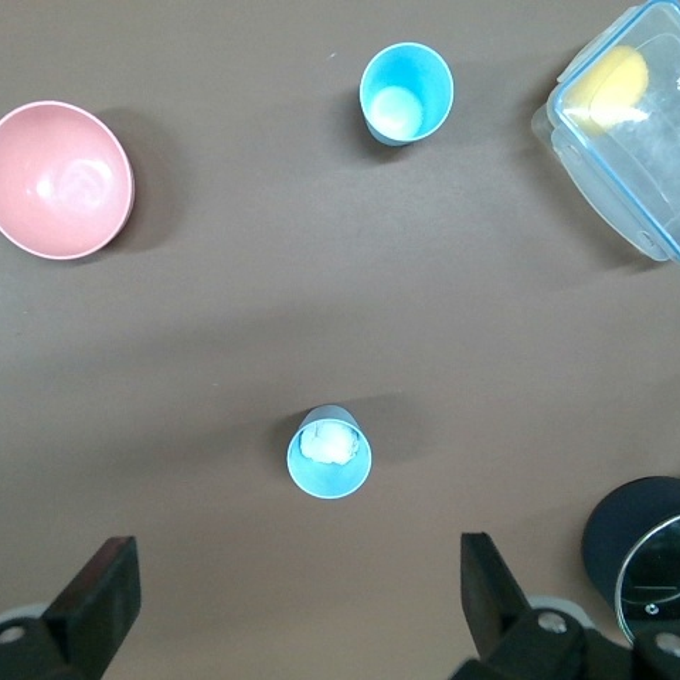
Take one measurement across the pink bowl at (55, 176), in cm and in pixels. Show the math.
Physical size ≈ 13.7 cm
Opposite edges: (3, 232), (107, 128)
Size in the image = √((107 − 3)² + (232 − 128)²) = 147 px
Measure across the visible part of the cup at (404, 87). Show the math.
Physical size ≈ 8.3 cm
Opposite edges: (391, 46), (421, 137)
Size in the image = √((421 − 391)² + (137 − 46)²) = 96 px
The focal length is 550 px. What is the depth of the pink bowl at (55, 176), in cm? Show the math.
Distance from the camera = focal length × physical size / size in the image = 550 × 13.7 / 147 = 51.3 cm
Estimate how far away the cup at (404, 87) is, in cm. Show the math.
Distance from the camera = focal length × physical size / size in the image = 550 × 8.3 / 96 = 47.6 cm
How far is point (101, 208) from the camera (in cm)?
52.8
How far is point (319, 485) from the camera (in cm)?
53.1
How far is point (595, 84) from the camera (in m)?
0.470
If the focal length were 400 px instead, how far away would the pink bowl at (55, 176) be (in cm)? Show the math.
Distance from the camera = focal length × physical size / size in the image = 400 × 13.7 / 147 = 37.3 cm
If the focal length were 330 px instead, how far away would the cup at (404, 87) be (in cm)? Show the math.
Distance from the camera = focal length × physical size / size in the image = 330 × 8.3 / 96 = 28.5 cm
